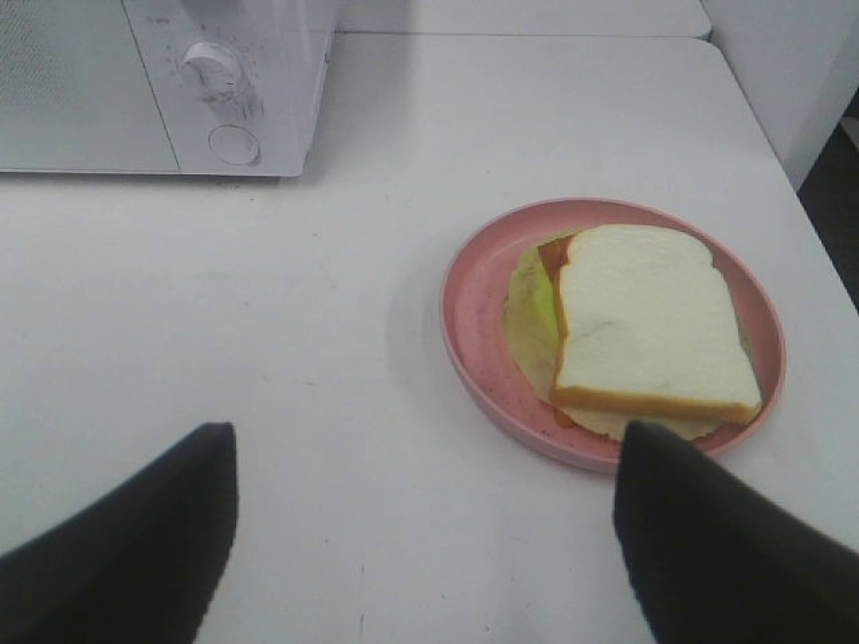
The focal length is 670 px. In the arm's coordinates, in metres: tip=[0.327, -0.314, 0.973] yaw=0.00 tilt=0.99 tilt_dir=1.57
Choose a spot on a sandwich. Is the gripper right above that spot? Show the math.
Sandwich: pixel (646, 330)
Spot straight below the gripper: below the picture
Error right in the picture: about 0.130 m
Error up in the picture: about 0.162 m
Picture right, in the arm's axes = (cos(yaw), sin(yaw)) = (cos(0.00), sin(0.00)) = (1.000, 0.000)
Picture up, in the arm's axes = (-sin(yaw), cos(yaw)) = (0.000, 1.000)
Move = error right * picture right + error up * picture up = 0.130 * (1.000, 0.000) + 0.162 * (0.000, 1.000) = (0.130, 0.162) m
Goal = tip + move = (0.327, -0.314) + (0.130, 0.162) = (0.457, -0.152) m
Distance to move = sqrt(0.130^2 + 0.162^2) = 0.208 m
Lined up (within 0.02 m)? 0.208 >= 0.02, so no
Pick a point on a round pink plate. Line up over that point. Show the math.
Round pink plate: pixel (462, 315)
Spot straight below the gripper: below the picture
Error right in the picture: about 0.029 m
Error up in the picture: about 0.203 m
Picture right, in the arm's axes = (cos(yaw), sin(yaw)) = (cos(0.00), sin(0.00)) = (1.000, 0.000)
Picture up, in the arm's axes = (-sin(yaw), cos(yaw)) = (0.000, 1.000)
Move = error right * picture right + error up * picture up = 0.029 * (1.000, 0.000) + 0.203 * (0.000, 1.000) = (0.029, 0.203) m
Goal = tip + move = (0.327, -0.314) + (0.029, 0.203) = (0.356, -0.111) m
Distance to move = sqrt(0.029^2 + 0.203^2) = 0.205 m
Lined up before the move (within 0.02 m)? 0.205 >= 0.02, so no
